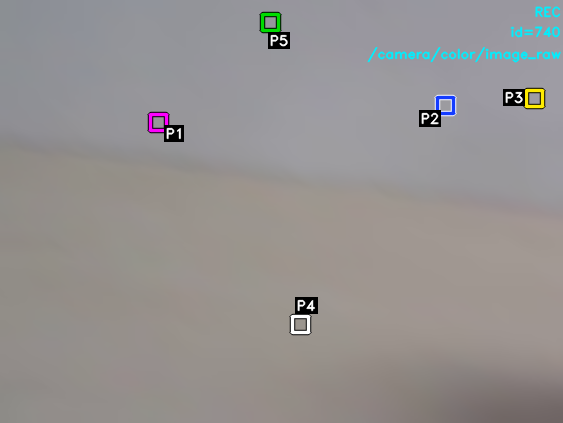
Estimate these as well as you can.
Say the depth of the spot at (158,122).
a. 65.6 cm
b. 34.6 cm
a
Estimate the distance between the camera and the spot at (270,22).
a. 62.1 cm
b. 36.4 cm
a
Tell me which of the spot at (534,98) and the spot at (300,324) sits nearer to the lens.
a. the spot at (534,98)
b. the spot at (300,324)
b
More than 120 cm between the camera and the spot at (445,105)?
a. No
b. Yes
a
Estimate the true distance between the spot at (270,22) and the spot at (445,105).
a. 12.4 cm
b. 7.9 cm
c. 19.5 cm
a
